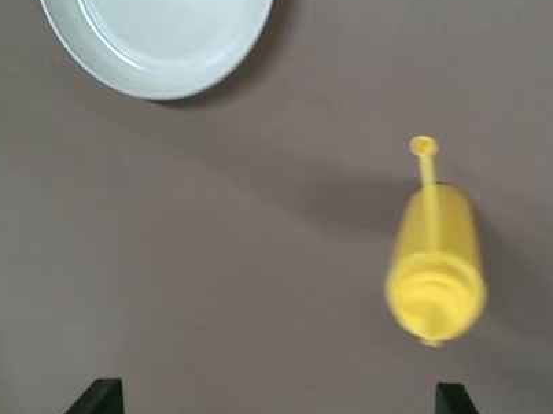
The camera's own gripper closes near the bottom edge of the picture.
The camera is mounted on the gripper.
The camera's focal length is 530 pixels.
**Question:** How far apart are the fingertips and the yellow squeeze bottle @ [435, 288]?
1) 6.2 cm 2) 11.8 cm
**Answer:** 2

